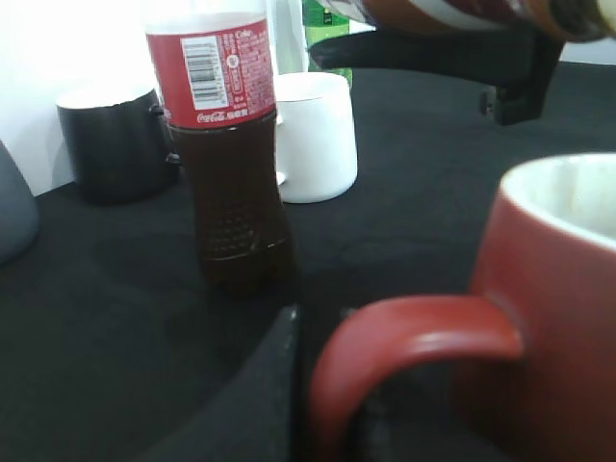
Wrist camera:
Of the spot at (48,414) and the spot at (72,93), which is a longer way from the camera?
Answer: the spot at (72,93)
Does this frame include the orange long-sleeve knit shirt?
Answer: no
depth of the white mug
I need it in cm.
Answer: ~35.1 centimetres
The black mug at (111,140) is how far from the camera, in cm?
Answer: ~38.3 centimetres
